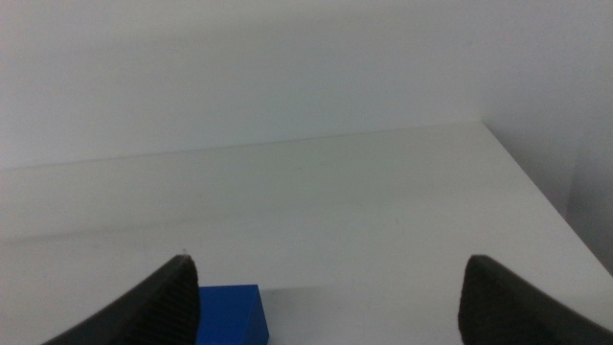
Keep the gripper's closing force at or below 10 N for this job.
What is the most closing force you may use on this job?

You may use at most 10 N of closing force.

How far back from the lens is the blue cube near x=228, y=313? I need it in metres. Tell me briefly.

The depth of the blue cube near x=228, y=313 is 0.283m.

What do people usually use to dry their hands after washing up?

A towel

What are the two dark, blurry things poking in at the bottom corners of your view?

Your gripper's fingers

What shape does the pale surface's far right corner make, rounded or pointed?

The far right corner of the pale surface is pointed.

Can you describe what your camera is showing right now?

Two dark gripper fingers reach in from the bottom of the view over a pale, mostly empty surface, with a blue block by the left finger and plain light walls behind.

